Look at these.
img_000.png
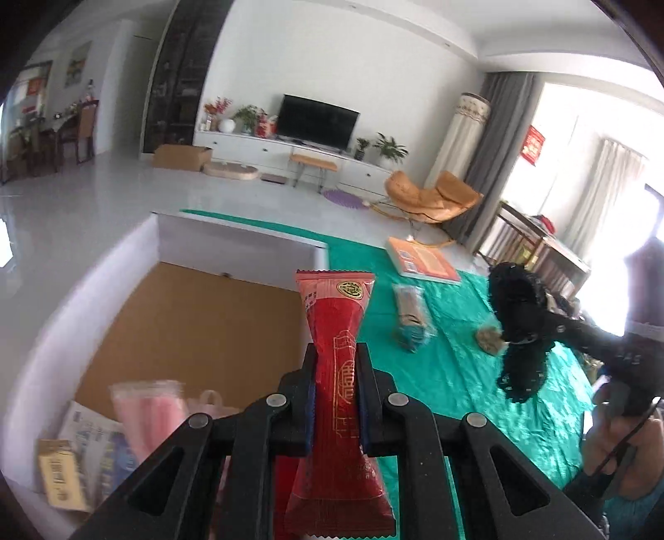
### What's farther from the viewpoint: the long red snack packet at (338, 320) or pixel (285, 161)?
Pixel (285, 161)

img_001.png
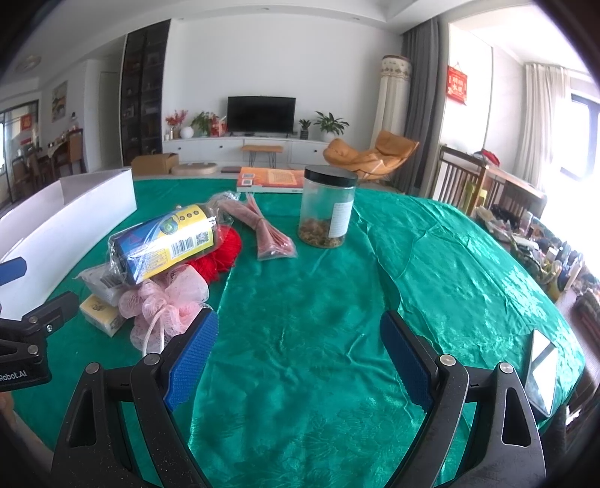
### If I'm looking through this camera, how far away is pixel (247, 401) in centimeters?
15.8 cm

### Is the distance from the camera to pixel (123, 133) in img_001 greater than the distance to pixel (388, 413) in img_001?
Yes

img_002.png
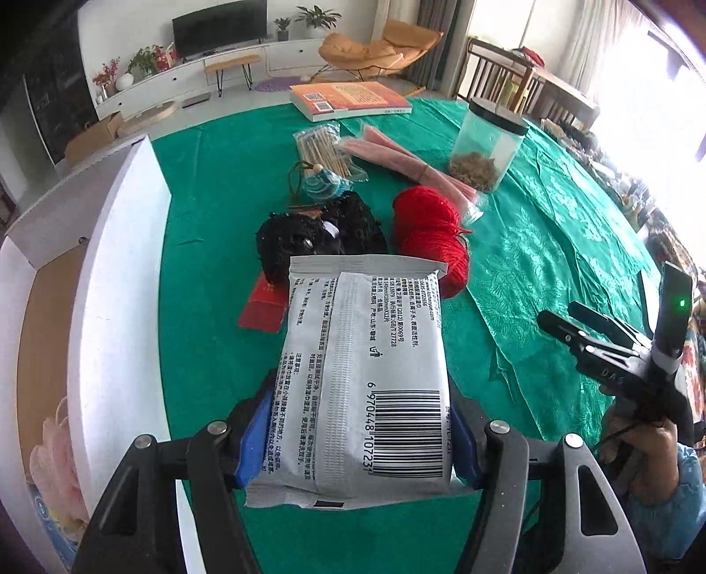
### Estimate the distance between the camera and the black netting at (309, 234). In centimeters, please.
19.5 cm

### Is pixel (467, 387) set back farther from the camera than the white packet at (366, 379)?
Yes

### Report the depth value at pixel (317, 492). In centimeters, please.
7.3 cm

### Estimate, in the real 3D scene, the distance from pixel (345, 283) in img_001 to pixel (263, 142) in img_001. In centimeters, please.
271.4 cm

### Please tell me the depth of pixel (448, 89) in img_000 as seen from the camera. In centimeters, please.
214.0 cm

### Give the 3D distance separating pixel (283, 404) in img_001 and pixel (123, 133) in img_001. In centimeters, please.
386.0 cm

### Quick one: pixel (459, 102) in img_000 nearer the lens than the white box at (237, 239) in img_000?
No

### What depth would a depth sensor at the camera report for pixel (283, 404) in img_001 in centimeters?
16.0 cm

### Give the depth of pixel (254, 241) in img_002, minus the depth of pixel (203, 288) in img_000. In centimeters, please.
-13.7 cm

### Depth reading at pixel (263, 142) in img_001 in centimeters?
261.6 cm

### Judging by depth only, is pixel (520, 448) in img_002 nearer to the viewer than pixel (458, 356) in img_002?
Yes

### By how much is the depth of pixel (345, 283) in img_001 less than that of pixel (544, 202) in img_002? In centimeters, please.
4.6 cm

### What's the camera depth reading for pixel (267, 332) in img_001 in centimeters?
22.5 cm

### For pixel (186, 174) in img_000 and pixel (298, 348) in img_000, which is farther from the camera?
Pixel (186, 174) in img_000

